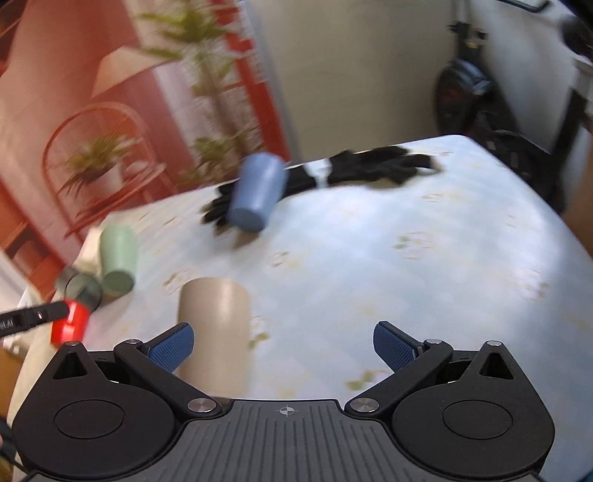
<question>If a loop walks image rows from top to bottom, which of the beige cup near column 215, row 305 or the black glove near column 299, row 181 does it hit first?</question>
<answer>The black glove</answer>
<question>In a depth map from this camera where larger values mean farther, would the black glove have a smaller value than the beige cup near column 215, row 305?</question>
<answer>No</answer>
